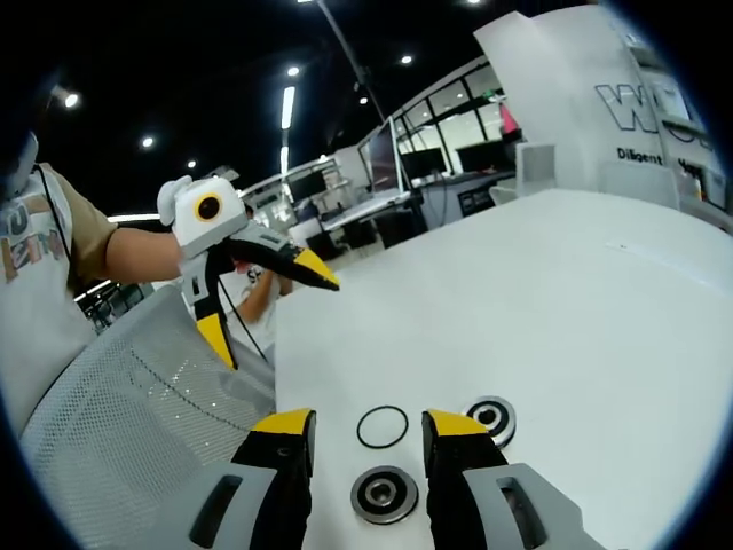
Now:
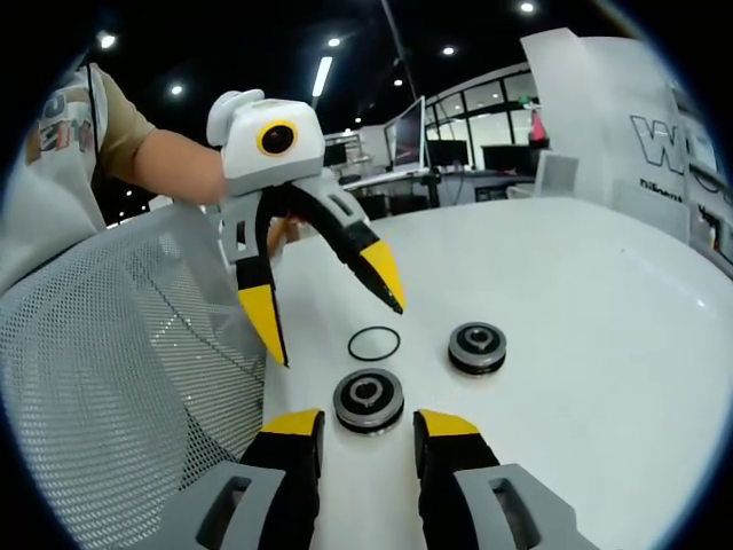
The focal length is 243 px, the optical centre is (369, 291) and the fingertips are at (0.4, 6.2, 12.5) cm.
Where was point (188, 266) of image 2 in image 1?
[184, 350]
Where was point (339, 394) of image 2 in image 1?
[356, 492]
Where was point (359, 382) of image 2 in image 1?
[373, 483]
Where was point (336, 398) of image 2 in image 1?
[353, 495]
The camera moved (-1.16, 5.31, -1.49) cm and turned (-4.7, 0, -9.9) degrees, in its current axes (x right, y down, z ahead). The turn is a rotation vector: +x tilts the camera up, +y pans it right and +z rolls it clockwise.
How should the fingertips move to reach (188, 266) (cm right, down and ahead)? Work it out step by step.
In image 1: (184, 350)
Lens distortion: too large to triangulate
Depth by eye ≈ 21.5 cm
Right of the camera ≈ -20.2 cm
Down from the camera ≈ -2.8 cm
From the fingertips = (right, down, depth) - fingertips = (-20.2, -2.8, 21.5) - (0.4, 6.2, 12.5) = (-20.6, -9.0, 9.0) cm
Is that point where the fingertips would close? no
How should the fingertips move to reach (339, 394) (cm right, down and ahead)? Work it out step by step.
In image 1: (356, 492)
Lens distortion: too large to triangulate
Depth by eye ≈ 13.7 cm
Right of the camera ≈ -1.8 cm
Down from the camera ≈ 6.3 cm
From the fingertips = (right, down, depth) - fingertips = (-1.8, 6.3, 13.7) - (0.4, 6.2, 12.5) = (-2.2, 0.1, 1.2) cm
Is that point where the fingertips would close? maybe
